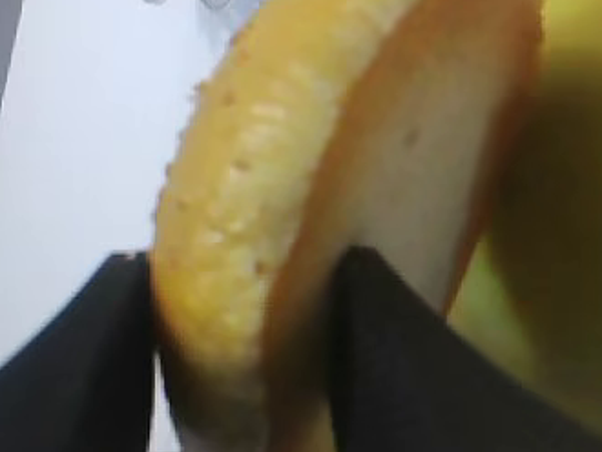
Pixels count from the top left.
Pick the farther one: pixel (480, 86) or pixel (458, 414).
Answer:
pixel (480, 86)
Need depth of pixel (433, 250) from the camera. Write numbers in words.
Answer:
fourteen centimetres
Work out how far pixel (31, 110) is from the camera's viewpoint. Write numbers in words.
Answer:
fifty-five centimetres
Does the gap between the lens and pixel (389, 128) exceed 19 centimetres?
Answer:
no
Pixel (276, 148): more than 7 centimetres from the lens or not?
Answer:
yes
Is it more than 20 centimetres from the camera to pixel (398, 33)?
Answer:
no
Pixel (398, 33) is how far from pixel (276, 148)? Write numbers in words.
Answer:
two centimetres
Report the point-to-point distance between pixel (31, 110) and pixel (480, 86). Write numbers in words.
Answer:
forty-seven centimetres
